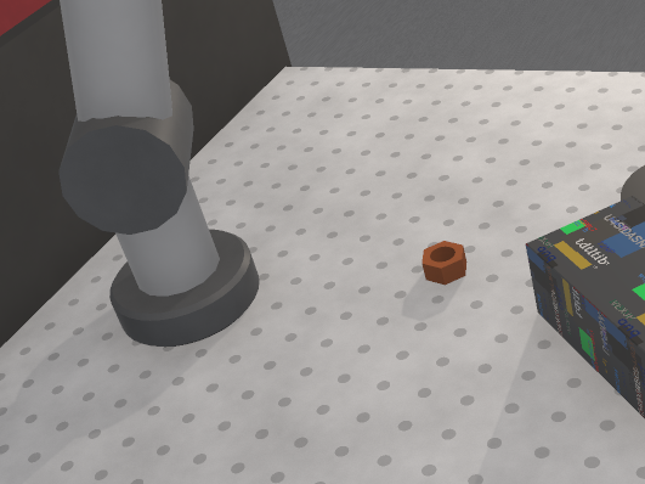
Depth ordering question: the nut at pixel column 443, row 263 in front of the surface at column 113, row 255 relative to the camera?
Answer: yes
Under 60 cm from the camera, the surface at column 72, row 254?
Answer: no
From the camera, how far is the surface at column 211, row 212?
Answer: 104.9 cm
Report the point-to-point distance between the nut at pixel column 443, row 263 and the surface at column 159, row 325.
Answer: 22.9 cm
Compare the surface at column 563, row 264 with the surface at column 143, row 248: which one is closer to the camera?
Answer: the surface at column 563, row 264
